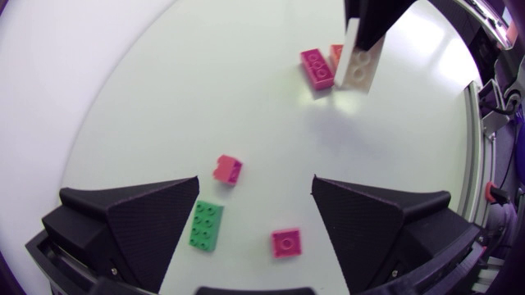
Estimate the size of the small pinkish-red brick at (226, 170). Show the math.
Actual size ≈ 3.3 cm
Endpoints: (222, 182), (232, 156)
Size in the image = √((232 − 222)² + (182 − 156)²) = 28 px
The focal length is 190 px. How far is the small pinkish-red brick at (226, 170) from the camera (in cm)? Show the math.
Depth = focal length × actual size / size in the image = 190 × 3.3 / 28 = 22.4 cm
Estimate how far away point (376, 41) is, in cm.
11.2
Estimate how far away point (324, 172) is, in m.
0.215
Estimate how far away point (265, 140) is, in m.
0.247
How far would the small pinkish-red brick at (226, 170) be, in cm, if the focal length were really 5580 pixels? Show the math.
Depth = focal length × actual size / size in the image = 5580 × 3.3 / 28 = 657.6 cm
